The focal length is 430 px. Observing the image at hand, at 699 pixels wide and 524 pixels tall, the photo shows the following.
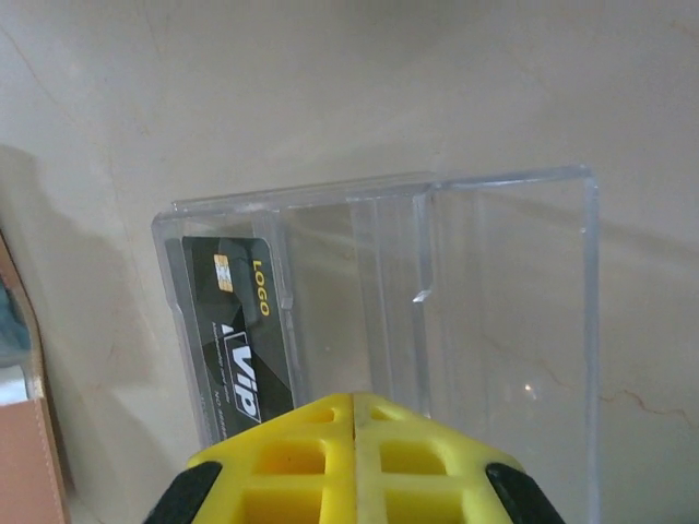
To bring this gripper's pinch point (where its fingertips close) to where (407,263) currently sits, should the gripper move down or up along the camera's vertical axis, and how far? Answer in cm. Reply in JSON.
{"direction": "up", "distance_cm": 3.3}

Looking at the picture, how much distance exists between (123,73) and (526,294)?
157 mm

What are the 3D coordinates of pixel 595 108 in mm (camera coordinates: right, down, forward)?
(80, -49, 137)

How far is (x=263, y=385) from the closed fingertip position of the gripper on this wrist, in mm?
38

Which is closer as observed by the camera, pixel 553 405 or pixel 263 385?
pixel 263 385

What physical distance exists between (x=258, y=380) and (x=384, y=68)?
105 mm

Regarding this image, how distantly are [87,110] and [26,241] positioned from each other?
0.054 metres

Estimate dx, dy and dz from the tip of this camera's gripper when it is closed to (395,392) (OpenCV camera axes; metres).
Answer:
(0.016, 0.014, 0.064)

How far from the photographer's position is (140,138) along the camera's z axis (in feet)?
0.481

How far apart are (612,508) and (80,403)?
8.31 inches

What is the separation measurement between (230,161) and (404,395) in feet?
0.342

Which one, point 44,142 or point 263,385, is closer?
point 263,385

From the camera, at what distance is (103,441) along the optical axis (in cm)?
17.1

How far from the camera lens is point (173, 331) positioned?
160mm

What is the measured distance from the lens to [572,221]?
0.144 meters

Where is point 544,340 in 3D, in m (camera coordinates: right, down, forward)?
(0.070, 0.028, 0.152)

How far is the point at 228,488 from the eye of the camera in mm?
57

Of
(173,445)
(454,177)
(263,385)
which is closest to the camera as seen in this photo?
(263,385)

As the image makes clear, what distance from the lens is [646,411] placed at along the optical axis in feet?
0.509

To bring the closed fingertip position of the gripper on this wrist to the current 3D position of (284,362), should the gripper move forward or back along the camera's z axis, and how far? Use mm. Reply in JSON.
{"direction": "forward", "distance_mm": 20}

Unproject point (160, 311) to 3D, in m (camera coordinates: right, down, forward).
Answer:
(-0.069, 0.018, 0.158)

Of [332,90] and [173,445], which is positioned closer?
[332,90]

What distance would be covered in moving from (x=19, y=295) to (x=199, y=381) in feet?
0.270

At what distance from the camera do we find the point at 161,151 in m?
0.147

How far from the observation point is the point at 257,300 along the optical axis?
0.112 m

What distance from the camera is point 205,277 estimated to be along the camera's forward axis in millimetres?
126

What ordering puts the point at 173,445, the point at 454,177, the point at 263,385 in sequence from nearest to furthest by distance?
1. the point at 263,385
2. the point at 454,177
3. the point at 173,445
